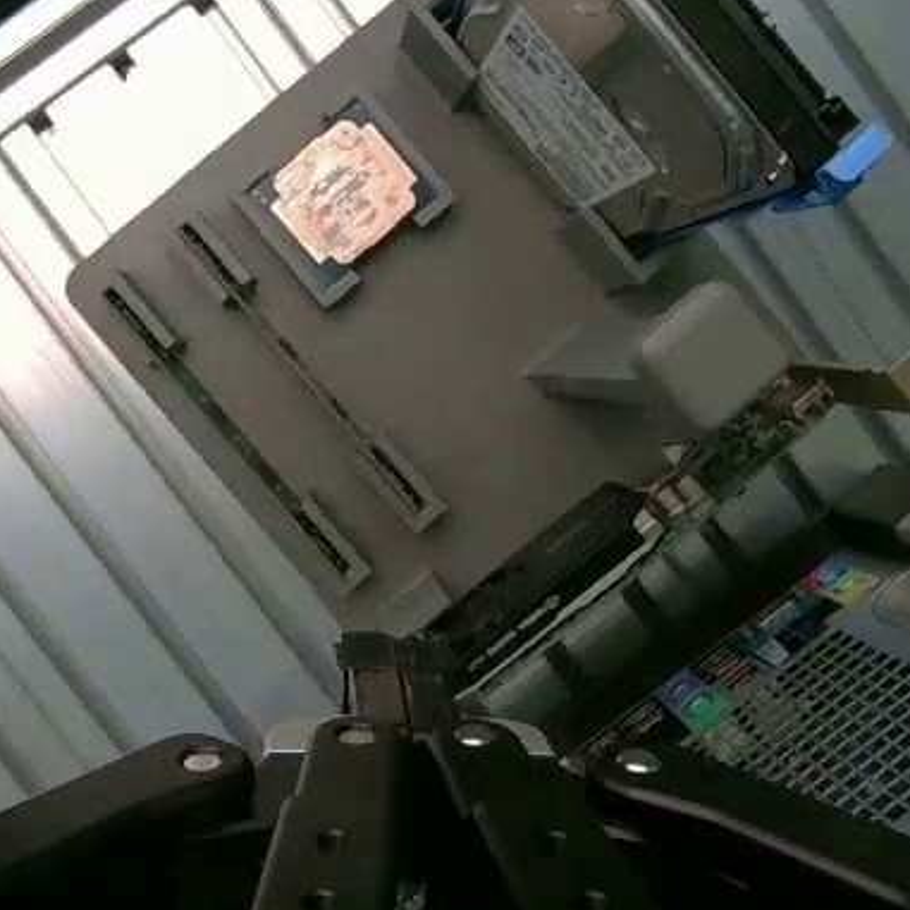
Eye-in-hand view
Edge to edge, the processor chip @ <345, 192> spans 49 mm.
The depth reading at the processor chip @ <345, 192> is 349 mm.
